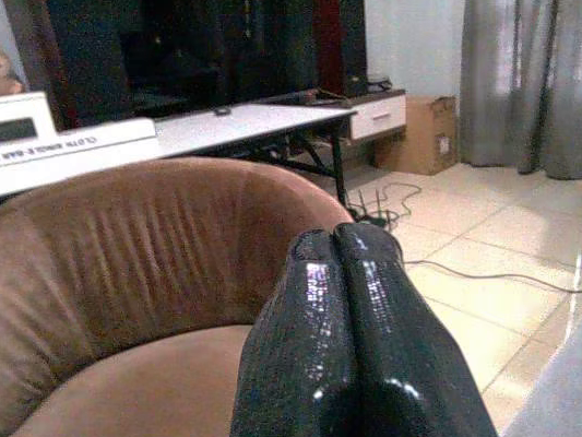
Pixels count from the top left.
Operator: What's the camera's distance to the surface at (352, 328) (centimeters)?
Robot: 6.9
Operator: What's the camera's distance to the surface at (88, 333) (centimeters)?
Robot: 92.0
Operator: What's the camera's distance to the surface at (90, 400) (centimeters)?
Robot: 80.9
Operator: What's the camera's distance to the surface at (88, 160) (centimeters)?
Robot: 121.8
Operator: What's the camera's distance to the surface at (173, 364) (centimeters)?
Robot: 87.0
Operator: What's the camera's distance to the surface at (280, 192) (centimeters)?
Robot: 94.2
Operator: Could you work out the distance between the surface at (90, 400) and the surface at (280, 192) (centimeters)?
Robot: 52.4
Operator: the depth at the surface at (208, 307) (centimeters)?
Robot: 98.6
